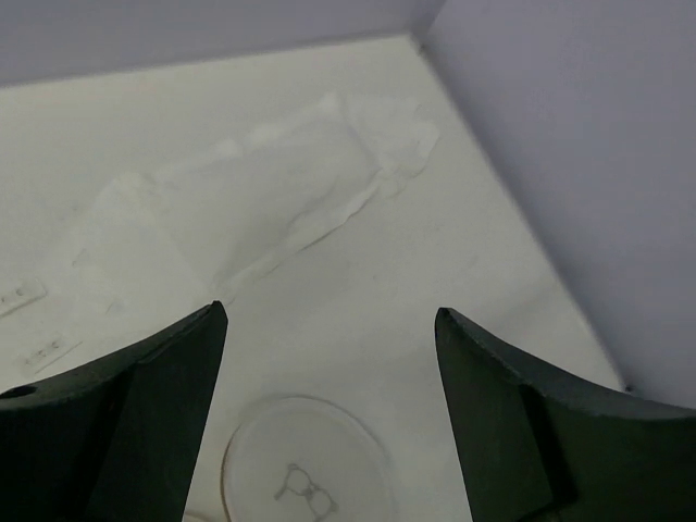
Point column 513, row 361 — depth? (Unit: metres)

0.094

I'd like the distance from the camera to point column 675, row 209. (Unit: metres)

0.498

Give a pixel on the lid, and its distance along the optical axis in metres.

column 305, row 468, 0.390 m

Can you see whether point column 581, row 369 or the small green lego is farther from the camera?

No small green lego visible

